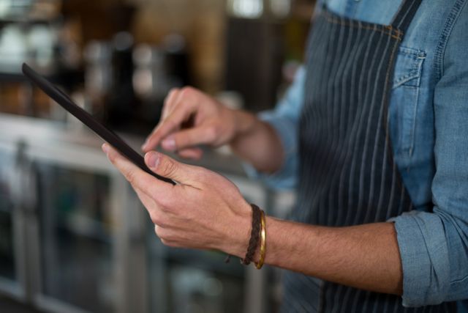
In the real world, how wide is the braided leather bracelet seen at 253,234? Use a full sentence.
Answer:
A gripper closing on the braided leather bracelet seen at 253,234 needs an opening of about 0.010 m.
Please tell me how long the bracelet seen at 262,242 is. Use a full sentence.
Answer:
The physical length of the bracelet seen at 262,242 comes to roughly 0.063 m.
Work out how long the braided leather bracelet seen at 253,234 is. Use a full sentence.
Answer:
Measured along its longest side, the braided leather bracelet seen at 253,234 is about 0.063 m.
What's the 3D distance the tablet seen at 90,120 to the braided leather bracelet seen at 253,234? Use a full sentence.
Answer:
The straight-line distance between the tablet seen at 90,120 and the braided leather bracelet seen at 253,234 is 0.212 m.
